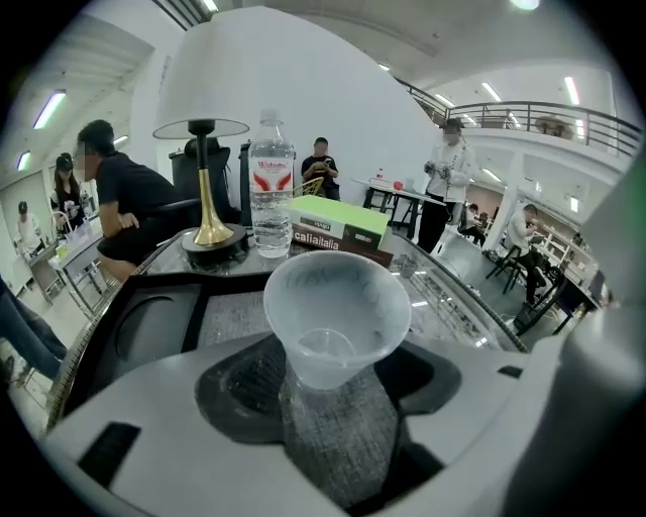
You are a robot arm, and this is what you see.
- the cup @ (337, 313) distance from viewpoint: 10.2 centimetres
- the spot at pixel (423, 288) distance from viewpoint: 24.1 centimetres
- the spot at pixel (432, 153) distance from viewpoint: 220.9 centimetres
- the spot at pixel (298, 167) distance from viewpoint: 202.0 centimetres
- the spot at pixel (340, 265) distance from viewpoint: 9.4 centimetres
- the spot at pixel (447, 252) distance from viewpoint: 216.2 centimetres
